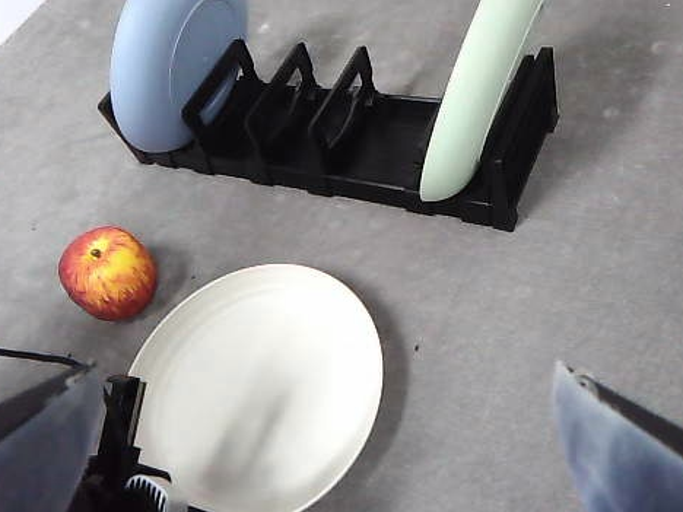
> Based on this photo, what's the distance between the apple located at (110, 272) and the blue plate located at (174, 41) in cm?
~19.1cm
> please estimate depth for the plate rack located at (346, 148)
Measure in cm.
~59.5cm
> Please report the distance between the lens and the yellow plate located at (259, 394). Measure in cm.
~48.3cm
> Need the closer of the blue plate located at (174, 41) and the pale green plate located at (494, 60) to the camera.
the pale green plate
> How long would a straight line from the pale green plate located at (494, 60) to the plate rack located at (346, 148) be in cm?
~23.1cm
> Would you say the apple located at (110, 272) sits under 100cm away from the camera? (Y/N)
Y
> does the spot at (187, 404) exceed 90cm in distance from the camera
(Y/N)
N
